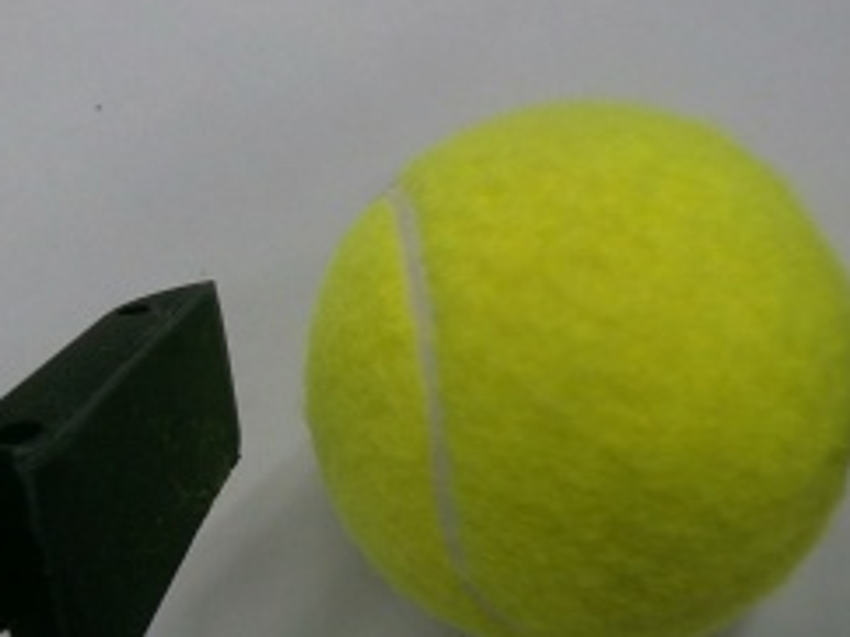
[request] Let's figure out how wide the yellow tennis ball at x=589, y=379 is.
[1] 2 inches
[2] 4 inches
[3] 1 inch
[4] 7 inches
[reply] 1
